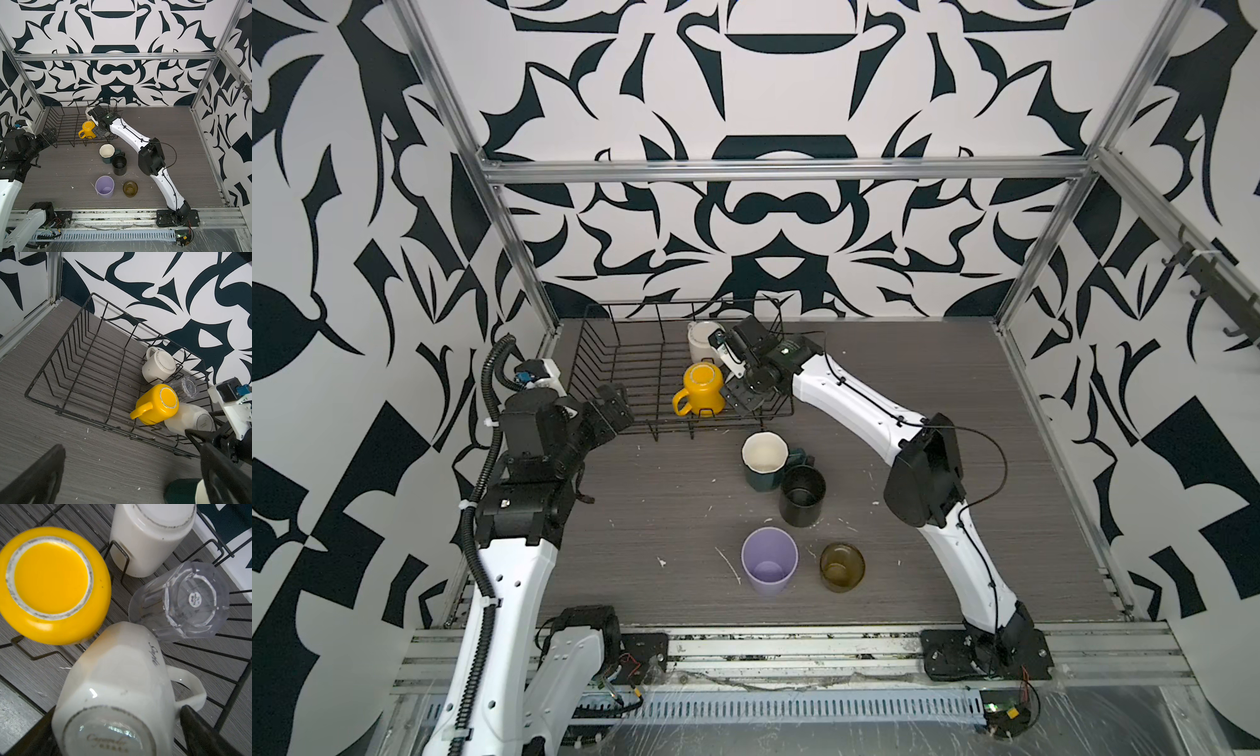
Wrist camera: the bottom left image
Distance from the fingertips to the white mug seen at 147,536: 13.9 cm.
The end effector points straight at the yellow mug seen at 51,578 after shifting 4.4 cm to the left and 7.6 cm up.
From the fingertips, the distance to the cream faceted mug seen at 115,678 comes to 4.1 cm.
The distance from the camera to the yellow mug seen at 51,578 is 8.5 cm.
